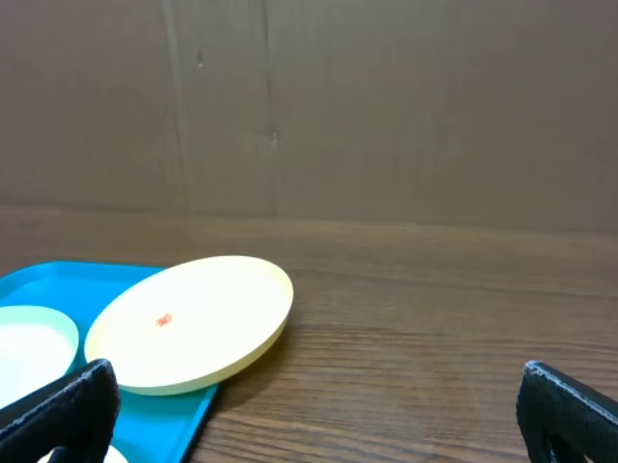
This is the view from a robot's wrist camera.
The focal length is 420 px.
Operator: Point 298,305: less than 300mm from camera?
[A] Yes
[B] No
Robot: B
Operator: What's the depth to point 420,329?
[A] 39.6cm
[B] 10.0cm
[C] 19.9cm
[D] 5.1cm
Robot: A
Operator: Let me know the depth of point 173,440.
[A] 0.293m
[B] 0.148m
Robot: A
